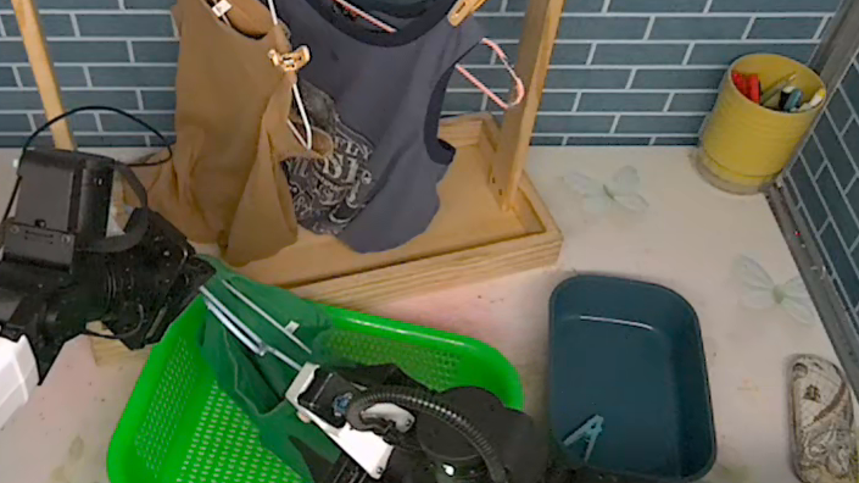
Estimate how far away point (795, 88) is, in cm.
115.0
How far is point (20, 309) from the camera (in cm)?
54.5
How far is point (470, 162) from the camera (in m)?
1.22
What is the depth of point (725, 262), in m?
1.13
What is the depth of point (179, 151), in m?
1.13
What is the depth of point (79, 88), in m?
1.18
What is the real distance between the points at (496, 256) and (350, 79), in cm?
29.7
